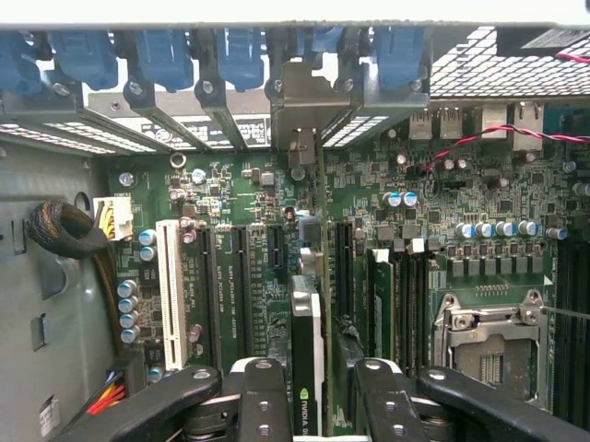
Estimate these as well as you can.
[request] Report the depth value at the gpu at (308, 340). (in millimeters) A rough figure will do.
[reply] 133 millimetres
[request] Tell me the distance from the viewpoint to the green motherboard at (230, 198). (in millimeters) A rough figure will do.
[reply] 215 millimetres
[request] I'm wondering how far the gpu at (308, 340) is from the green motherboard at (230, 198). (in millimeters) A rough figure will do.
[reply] 110 millimetres
